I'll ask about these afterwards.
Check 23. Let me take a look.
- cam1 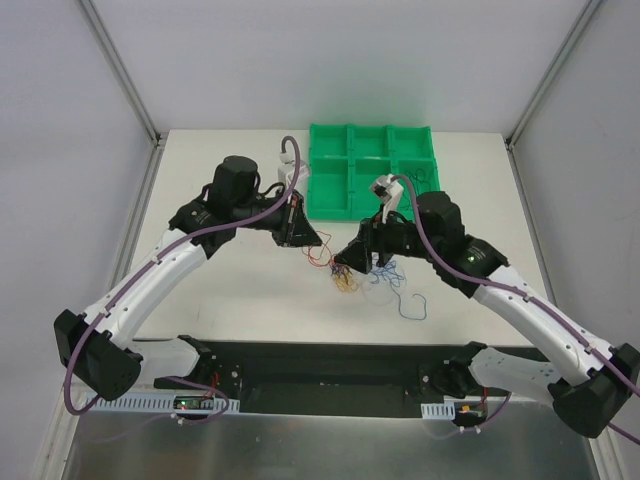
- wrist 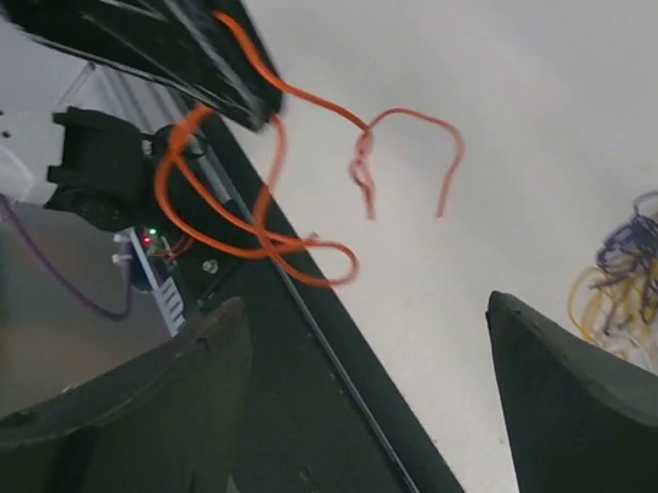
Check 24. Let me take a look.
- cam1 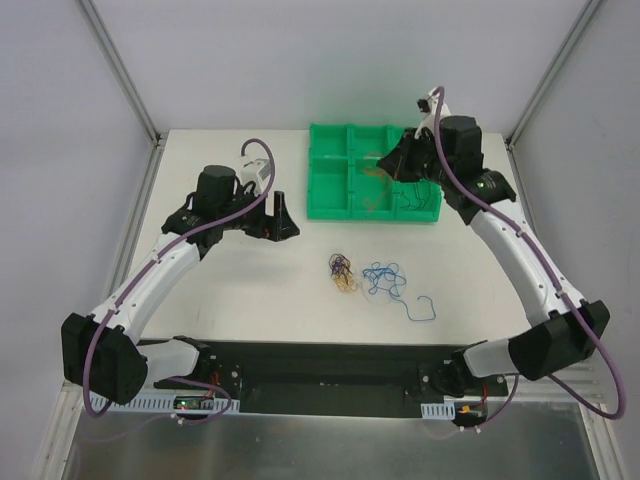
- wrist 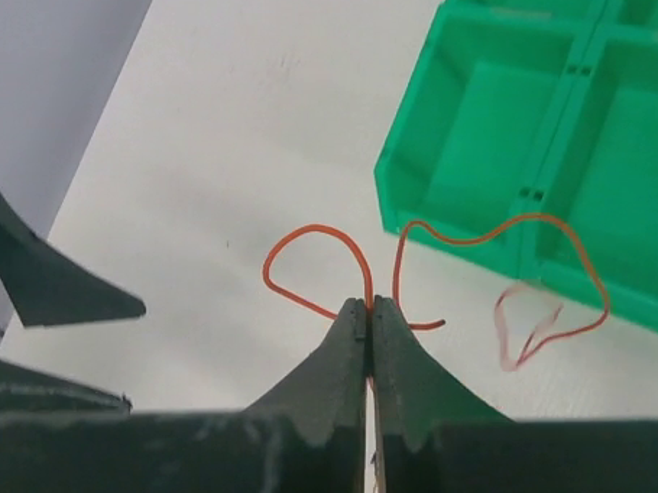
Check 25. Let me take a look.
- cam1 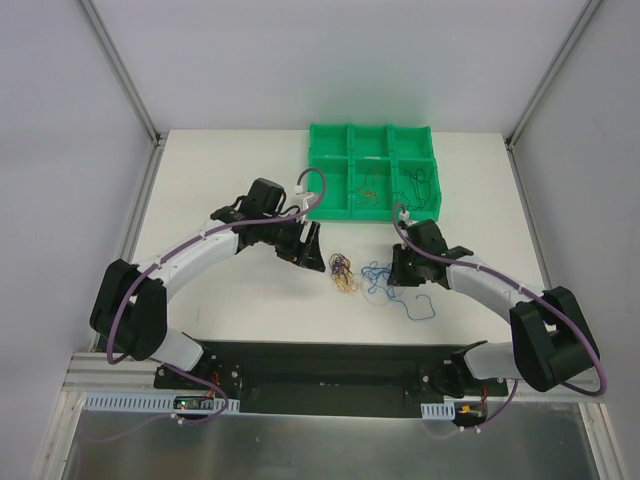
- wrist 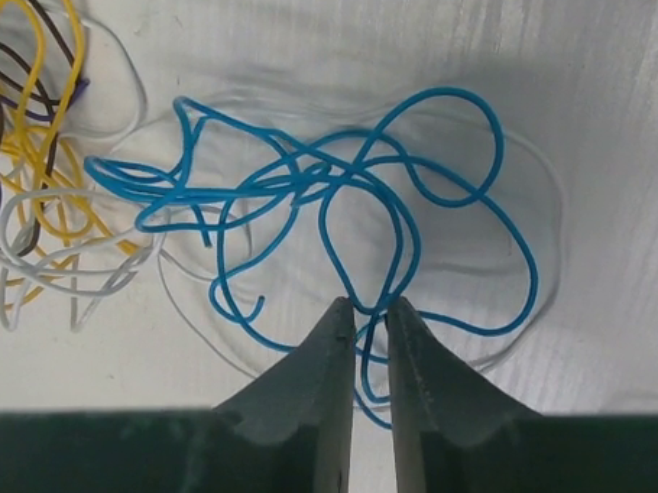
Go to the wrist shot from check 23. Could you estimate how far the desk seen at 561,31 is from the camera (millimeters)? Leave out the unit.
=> 393
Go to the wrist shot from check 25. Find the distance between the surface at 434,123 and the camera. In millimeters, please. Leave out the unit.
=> 141
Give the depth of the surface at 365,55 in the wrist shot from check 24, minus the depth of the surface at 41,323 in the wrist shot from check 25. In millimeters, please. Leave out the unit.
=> 322
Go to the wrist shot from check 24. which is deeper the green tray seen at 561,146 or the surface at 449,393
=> green tray seen at 561,146
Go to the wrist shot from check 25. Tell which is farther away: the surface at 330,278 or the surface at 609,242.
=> surface at 330,278
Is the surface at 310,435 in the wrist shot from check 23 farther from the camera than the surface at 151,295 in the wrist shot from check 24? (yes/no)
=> no
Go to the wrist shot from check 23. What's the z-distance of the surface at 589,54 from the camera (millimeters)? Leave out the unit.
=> 378
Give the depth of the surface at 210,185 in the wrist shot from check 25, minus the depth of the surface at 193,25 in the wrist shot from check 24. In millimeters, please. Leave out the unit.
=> -530
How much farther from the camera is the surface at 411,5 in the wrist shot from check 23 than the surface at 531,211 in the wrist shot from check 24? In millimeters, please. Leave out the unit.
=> 116
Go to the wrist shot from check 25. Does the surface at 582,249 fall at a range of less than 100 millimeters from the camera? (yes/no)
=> no
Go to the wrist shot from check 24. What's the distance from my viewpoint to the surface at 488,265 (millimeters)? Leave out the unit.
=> 420
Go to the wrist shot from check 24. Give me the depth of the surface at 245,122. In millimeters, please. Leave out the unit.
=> 621
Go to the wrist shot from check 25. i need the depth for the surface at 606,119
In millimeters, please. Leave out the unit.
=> 124
